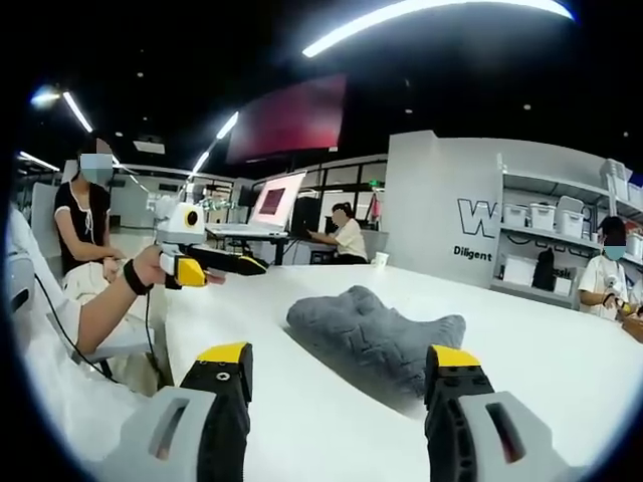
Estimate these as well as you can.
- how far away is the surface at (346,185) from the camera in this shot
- 437 cm from the camera.
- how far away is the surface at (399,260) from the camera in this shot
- 288 cm from the camera.
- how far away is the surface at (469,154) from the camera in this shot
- 223 cm from the camera.
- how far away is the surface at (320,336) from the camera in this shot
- 26 cm from the camera.
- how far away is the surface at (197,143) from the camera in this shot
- 363 cm from the camera.
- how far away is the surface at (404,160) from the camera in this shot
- 278 cm from the camera.
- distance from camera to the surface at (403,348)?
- The camera is 20 cm from the surface at (403,348).
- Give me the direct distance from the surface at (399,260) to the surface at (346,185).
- The distance is about 224 cm.
